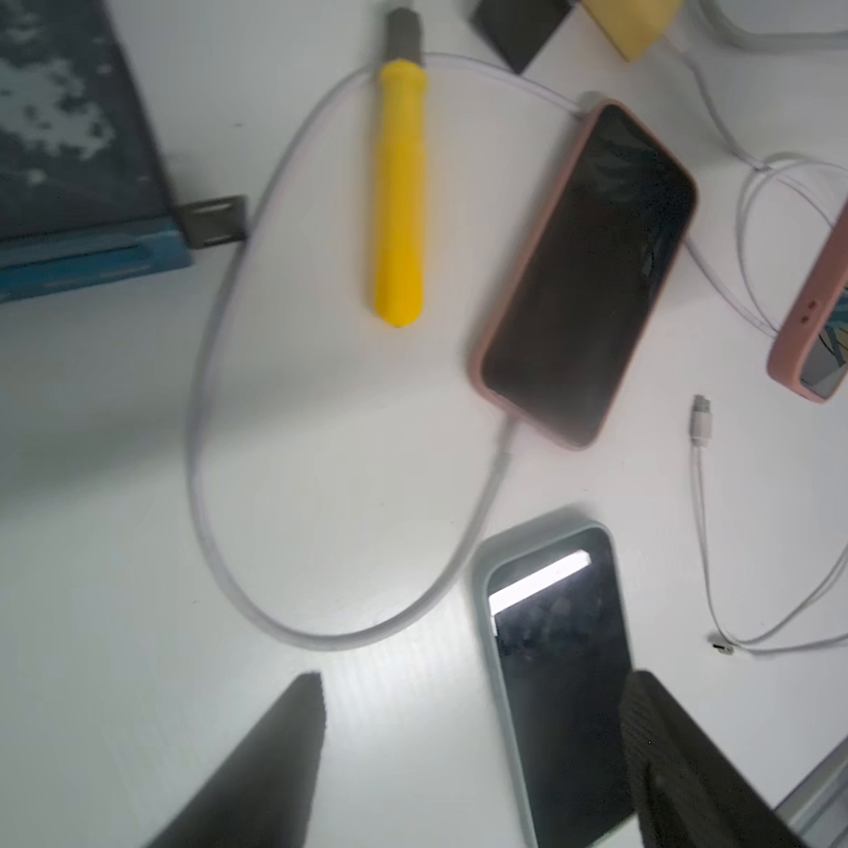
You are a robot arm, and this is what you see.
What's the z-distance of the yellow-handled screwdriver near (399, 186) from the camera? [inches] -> About 7.2 in.
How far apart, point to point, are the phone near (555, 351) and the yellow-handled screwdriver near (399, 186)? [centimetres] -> About 9.3 cm apart.
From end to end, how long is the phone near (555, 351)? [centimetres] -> I make the phone near (555, 351) about 14.8 cm.
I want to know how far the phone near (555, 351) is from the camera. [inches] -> Approximately 8.6 in.
